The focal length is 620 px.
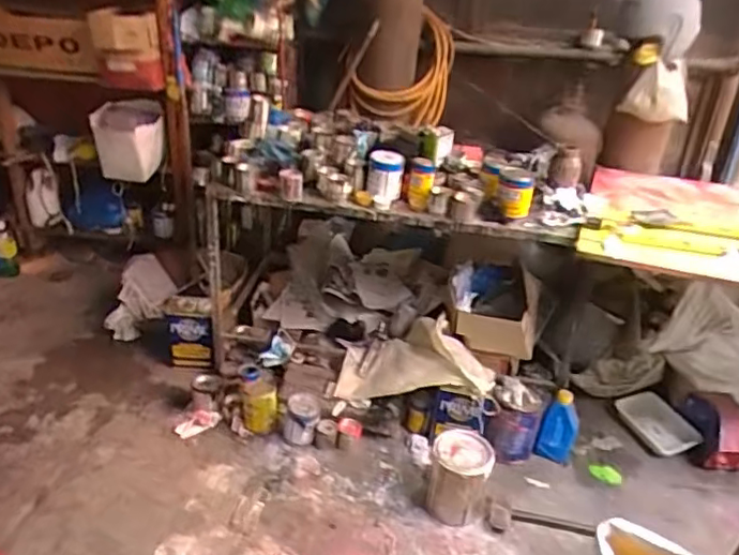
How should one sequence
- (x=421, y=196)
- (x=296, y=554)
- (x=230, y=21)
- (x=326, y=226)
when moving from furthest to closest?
(x=326, y=226) > (x=230, y=21) > (x=421, y=196) > (x=296, y=554)

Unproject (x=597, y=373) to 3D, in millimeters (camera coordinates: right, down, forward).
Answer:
(796, 335, 2170)

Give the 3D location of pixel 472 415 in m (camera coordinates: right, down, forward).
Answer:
(0.325, 0.432, 1.958)

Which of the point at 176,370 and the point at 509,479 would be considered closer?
the point at 509,479

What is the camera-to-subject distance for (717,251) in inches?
63.85

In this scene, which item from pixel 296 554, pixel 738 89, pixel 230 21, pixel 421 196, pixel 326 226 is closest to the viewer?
pixel 296 554

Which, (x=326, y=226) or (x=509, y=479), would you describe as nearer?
(x=509, y=479)

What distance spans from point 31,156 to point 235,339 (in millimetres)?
1208

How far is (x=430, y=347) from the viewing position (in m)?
2.047

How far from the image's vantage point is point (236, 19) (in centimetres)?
229.7

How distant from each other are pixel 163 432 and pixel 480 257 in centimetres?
125.3

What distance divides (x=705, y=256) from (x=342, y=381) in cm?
115.8

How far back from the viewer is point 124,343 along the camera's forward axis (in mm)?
2383

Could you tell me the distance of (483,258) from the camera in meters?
2.314

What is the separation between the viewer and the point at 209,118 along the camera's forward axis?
8.309 ft

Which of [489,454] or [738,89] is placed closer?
[489,454]

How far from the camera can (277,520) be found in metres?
1.773

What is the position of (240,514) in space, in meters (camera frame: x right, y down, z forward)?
(-0.354, 0.652, 1.728)

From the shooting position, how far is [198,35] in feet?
7.661

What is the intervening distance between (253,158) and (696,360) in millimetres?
1635

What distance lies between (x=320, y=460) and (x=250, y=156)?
0.979 m

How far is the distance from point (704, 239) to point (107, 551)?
1.781 m

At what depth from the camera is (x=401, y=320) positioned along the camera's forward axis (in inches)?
86.68
